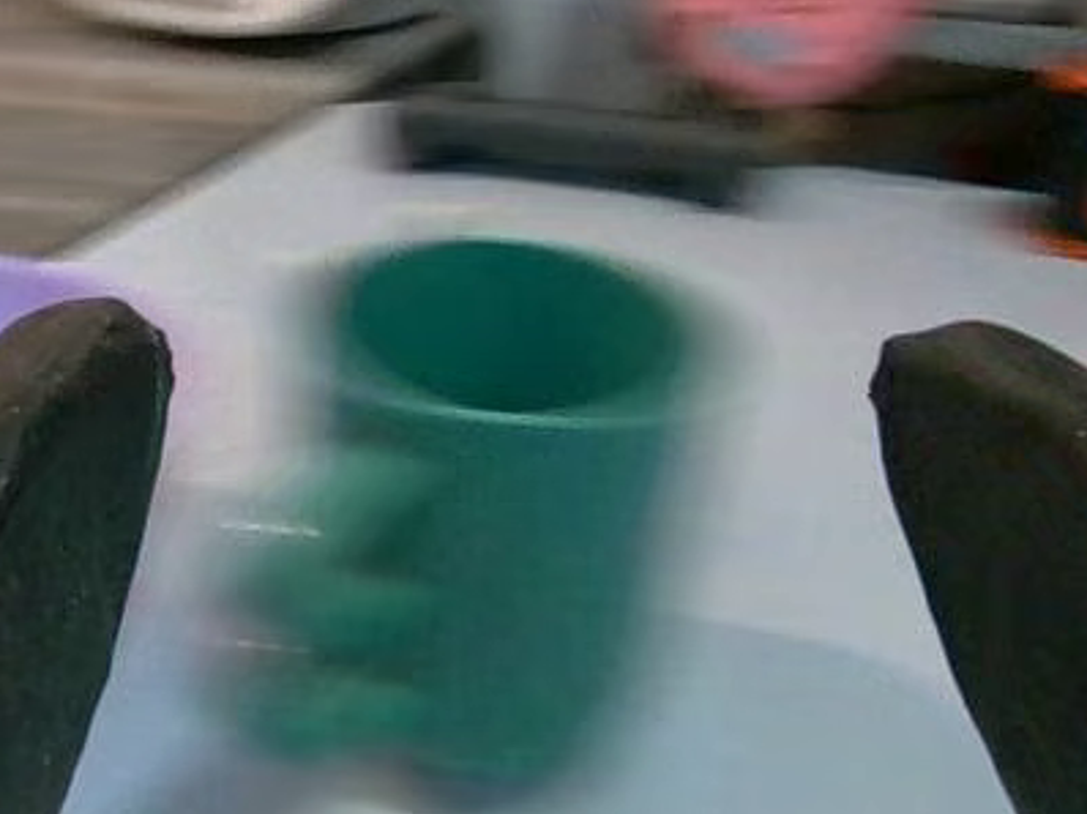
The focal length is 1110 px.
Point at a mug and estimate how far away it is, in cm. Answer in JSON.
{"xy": [482, 495], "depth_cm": 18.3}
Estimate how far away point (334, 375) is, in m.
0.184
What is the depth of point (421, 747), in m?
0.208
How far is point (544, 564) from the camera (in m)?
0.192
